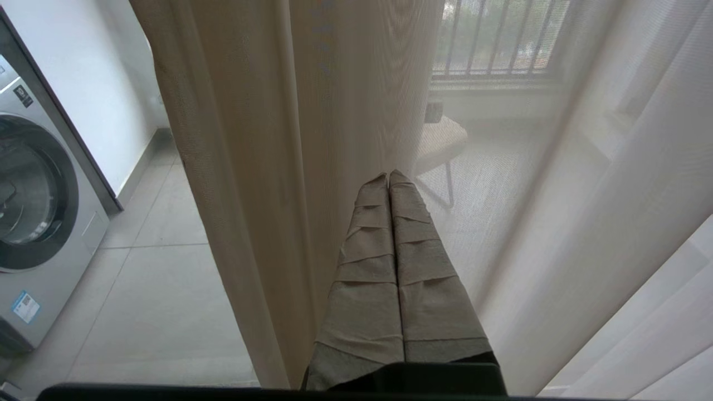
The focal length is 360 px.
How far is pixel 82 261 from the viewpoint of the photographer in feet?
4.47

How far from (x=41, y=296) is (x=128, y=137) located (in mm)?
866

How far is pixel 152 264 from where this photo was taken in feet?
4.72

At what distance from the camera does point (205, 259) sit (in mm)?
1459

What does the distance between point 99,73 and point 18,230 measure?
2.636 feet

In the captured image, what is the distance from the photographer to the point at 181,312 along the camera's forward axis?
129.0 cm

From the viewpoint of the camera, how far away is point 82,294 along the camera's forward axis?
4.357 feet

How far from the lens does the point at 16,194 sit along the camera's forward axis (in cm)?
109.3

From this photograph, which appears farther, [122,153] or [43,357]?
[122,153]

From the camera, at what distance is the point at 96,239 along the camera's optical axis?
1451 millimetres

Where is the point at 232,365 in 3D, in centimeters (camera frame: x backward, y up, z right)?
(-116.1, -53.3, -41.6)

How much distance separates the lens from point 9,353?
1.09m

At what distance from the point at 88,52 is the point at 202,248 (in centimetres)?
94.6

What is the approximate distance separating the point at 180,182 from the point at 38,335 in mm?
839

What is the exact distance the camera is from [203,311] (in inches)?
51.03

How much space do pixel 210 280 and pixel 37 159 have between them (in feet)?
2.27

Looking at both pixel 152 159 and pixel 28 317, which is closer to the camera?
pixel 28 317

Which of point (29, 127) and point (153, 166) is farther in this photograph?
point (153, 166)

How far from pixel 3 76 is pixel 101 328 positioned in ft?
2.79

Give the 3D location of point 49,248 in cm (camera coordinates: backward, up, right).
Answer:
(-116.1, -15.5, -101.8)

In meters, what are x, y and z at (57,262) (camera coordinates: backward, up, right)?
(-1.222, -0.213, -1.042)
